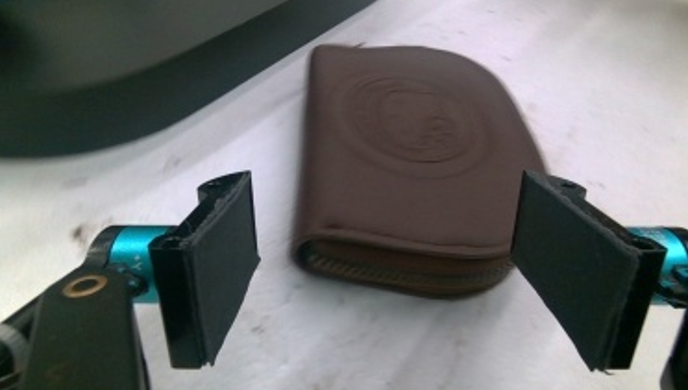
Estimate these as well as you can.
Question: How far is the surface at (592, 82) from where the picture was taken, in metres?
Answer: 0.227

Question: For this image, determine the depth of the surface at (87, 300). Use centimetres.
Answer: 6.1

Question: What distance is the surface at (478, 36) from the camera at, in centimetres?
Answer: 24.3

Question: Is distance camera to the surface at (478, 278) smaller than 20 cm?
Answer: Yes.

